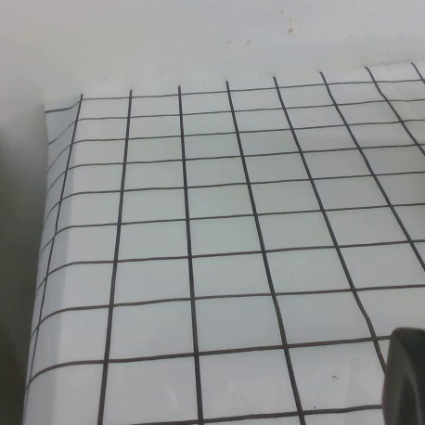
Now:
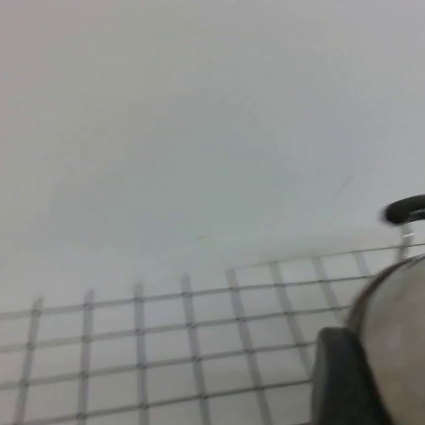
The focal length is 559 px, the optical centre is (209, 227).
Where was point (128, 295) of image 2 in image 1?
[221, 88]
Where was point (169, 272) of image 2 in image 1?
[261, 67]
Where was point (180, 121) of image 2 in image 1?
out of view
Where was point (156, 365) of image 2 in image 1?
[252, 131]
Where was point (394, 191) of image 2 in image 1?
out of view
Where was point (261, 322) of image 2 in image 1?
[356, 106]
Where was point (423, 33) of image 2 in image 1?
out of view
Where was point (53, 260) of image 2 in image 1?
[151, 40]
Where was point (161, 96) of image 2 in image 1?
out of view
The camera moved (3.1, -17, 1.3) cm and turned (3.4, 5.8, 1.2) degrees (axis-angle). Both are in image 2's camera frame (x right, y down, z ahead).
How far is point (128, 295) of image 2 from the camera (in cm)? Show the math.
In image 1: (221, 88)
Lens distortion: small
Without the rotation = (221, 88) rotated by (-3.4, -5.8, -1.2) degrees = (162, 123)
Parallax in y = 123 − 295 = -172 px
Pixels from centre = 123 − 227 = -104 px
Depth = (focal length × move down − pixels from centre × move ahead) ÷ parallax = (559 × (-17) − (-104) × 1.3) ÷ (-172) = (-9503 − (-135.2)) ÷ (-172) = -9367.8 ÷ (-172) = 54.5 cm
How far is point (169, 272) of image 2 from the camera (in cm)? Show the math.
In image 1: (261, 67)
Lens distortion: small
Without the rotation = (261, 67) rotated by (-3.4, -5.8, -1.2) degrees = (201, 102)
Parallax in y = 102 − 272 = -170 px
Pixels from centre = 102 − 227 = -125 px
Depth = (focal length × move down − pixels from centre × move ahead) ÷ parallax = (559 × (-17) − (-125) × 1.3) ÷ (-170) = (-9503 − (-162.5)) ÷ (-170) = -9340.5 ÷ (-170) = 54.9 cm
